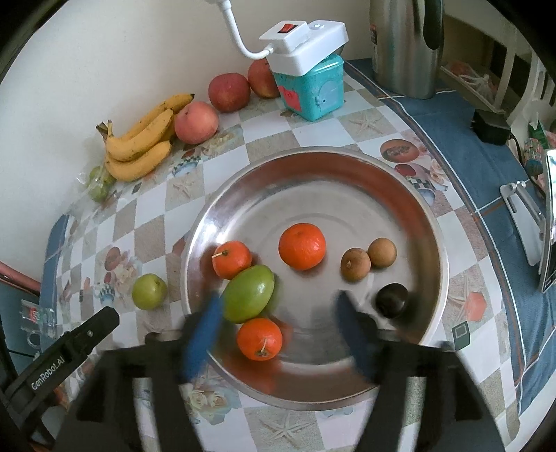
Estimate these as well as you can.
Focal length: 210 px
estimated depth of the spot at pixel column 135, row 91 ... 275 mm
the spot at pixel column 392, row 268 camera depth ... 166 mm
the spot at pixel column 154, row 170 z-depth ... 311 mm
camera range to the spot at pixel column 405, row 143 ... 207 mm
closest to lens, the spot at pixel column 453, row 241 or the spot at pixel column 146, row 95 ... The spot at pixel column 453, row 241
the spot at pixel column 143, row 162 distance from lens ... 290 mm
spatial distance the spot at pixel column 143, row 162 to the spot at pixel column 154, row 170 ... 25 mm
